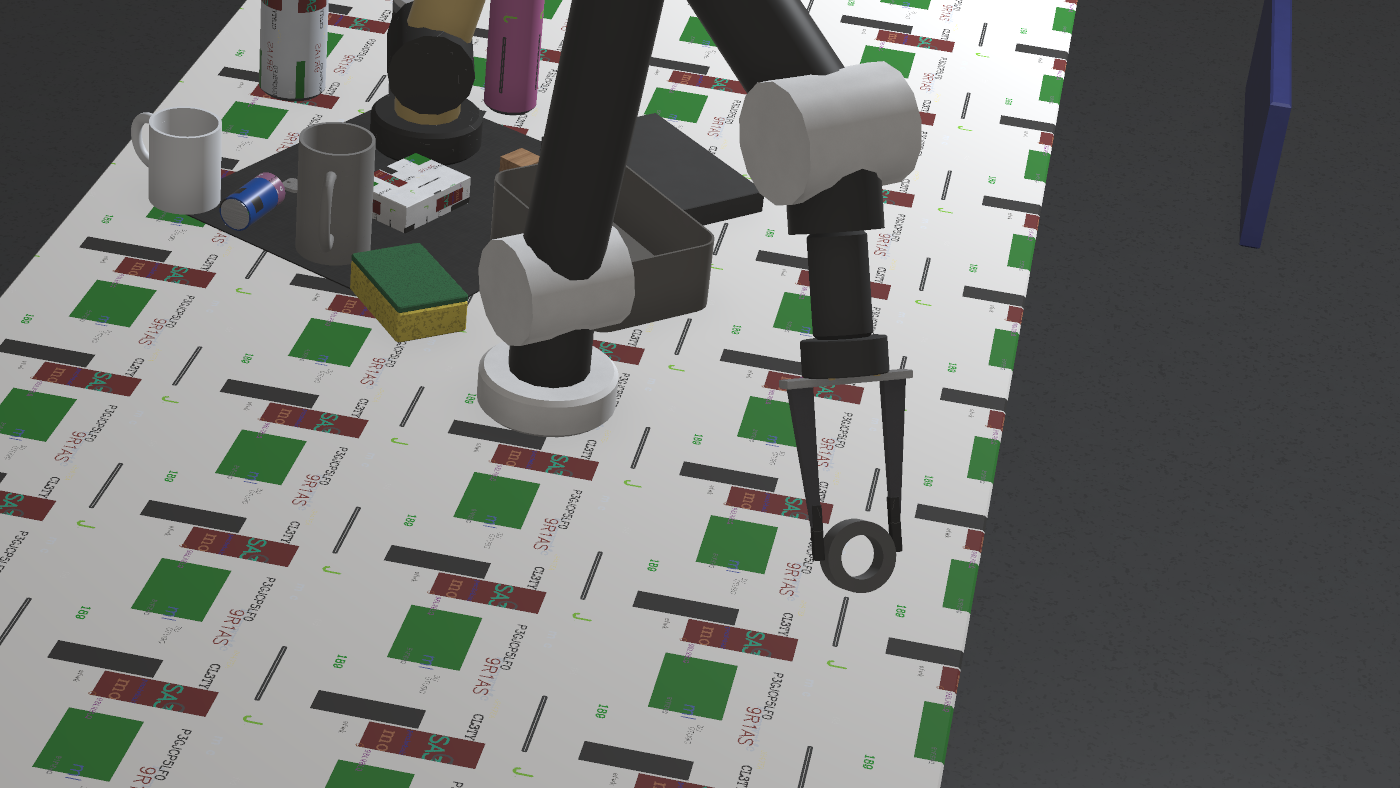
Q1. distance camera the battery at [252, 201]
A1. 2.63 metres.

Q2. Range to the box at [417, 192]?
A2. 2.68 metres.

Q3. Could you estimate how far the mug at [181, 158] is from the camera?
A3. 2.63 metres.

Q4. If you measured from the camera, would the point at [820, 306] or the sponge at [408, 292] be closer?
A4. The point at [820, 306].

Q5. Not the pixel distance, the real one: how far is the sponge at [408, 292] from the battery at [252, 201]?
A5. 0.22 metres.

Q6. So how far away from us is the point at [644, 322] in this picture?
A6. 2.57 metres.

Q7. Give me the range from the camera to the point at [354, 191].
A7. 2.57 metres.

